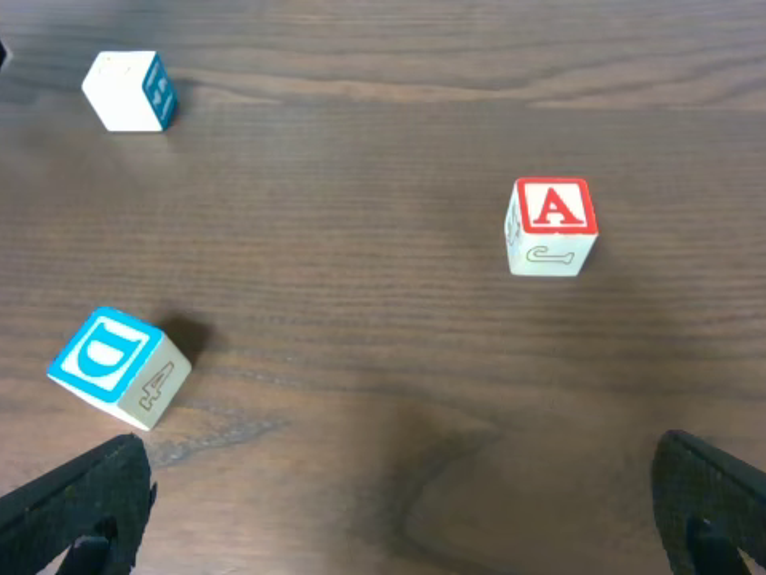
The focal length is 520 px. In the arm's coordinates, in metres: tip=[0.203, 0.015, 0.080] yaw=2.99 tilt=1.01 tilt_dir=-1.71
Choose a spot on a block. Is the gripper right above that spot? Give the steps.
Block: pixel (122, 368)
Going straight down, the gripper lands at: (399, 543)
Gap right in the picture ≈ -0.093 m
Gap up in the picture ≈ 0.050 m
Picture right, in the arm's axes = (cos(yaw), sin(yaw)) = (cos(2.99), sin(2.99)) = (-0.989, 0.151)
Picture up, in the arm's axes = (-sin(yaw), cos(yaw)) = (-0.151, -0.989)
Move = gap right × picture right + gap up × picture up = -0.093 × (-0.989, 0.151) + 0.050 × (-0.151, -0.989) = (0.084, -0.063) m
Target = tip + move = (0.203, 0.015) + (0.084, -0.063) = (0.287, -0.048) m
Distance to move = √(0.084² + (-0.063)²) = 0.105 m
Lined up (within 0.02 m)? 0.105 ≥ 0.02, so no
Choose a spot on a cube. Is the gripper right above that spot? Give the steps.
Cube: pixel (126, 85)
Going straight down, the gripper lands at: (399, 543)
Gap right in the picture ≈ -0.132 m
Gap up in the picture ≈ 0.197 m
Picture right, in the arm's axes = (cos(yaw), sin(yaw)) = (cos(2.99), sin(2.99)) = (-0.989, 0.151)
Picture up, in the arm's axes = (-sin(yaw), cos(yaw)) = (-0.151, -0.989)
Move = gap right × picture right + gap up × picture up = -0.132 × (-0.989, 0.151) + 0.197 × (-0.151, -0.989) = (0.101, -0.215) m
Target = tip + move = (0.203, 0.015) + (0.101, -0.215) = (0.304, -0.200) m
Distance to move = √(0.101² + (-0.215)²) = 0.238 m
Lined up (within 0.02 m)? 0.238 ≥ 0.02, so no
